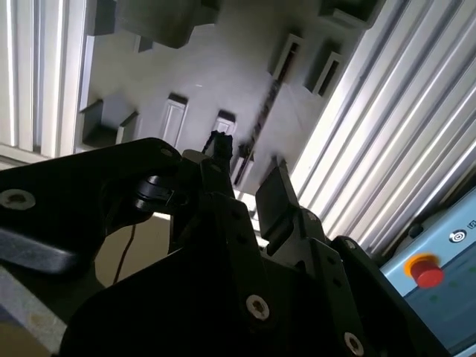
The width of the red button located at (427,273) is 1.0 inches.
